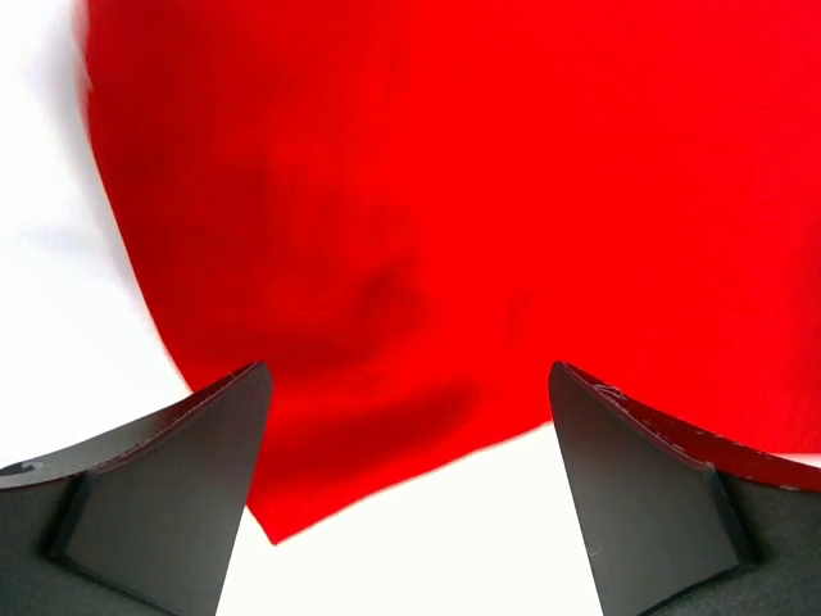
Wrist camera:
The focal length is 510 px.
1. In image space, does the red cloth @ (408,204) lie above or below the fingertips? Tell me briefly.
The red cloth @ (408,204) appears above the fingertips in the image.
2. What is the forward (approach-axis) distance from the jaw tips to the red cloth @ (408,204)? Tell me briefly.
Approx. 6.3 centimeters.
